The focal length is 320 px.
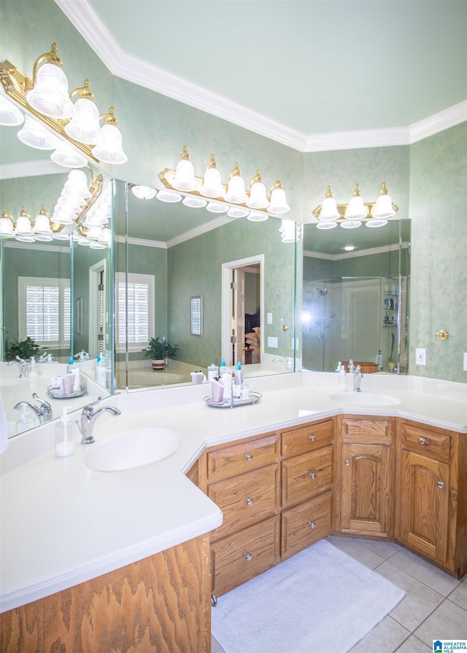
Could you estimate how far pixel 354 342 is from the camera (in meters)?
2.52

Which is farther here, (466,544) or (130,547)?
(466,544)

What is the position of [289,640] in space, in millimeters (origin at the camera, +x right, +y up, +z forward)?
(236, -1326, 1354)

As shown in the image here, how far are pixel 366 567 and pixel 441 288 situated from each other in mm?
1798

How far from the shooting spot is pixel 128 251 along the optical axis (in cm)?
176

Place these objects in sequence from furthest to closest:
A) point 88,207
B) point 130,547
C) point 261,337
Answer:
1. point 261,337
2. point 88,207
3. point 130,547

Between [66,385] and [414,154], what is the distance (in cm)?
277

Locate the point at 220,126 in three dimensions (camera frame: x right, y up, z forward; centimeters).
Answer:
(-8, 132, 211)

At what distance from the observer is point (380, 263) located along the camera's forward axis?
2490 millimetres

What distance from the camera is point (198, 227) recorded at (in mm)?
2012

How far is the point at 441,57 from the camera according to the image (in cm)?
175

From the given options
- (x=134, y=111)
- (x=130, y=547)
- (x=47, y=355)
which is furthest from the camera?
(x=134, y=111)

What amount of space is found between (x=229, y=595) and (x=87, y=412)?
1155 millimetres

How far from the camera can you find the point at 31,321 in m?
1.15

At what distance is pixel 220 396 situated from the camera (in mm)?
1883

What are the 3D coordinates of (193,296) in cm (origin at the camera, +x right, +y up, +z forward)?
(-25, 18, 199)

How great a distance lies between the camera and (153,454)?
4.77ft

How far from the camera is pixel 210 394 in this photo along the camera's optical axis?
2.03 m

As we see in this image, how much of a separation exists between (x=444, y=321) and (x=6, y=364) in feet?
8.17

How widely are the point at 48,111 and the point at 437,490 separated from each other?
248cm

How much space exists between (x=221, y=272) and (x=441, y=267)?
153 cm

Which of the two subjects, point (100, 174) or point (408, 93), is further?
point (408, 93)

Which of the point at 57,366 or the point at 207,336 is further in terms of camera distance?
the point at 207,336
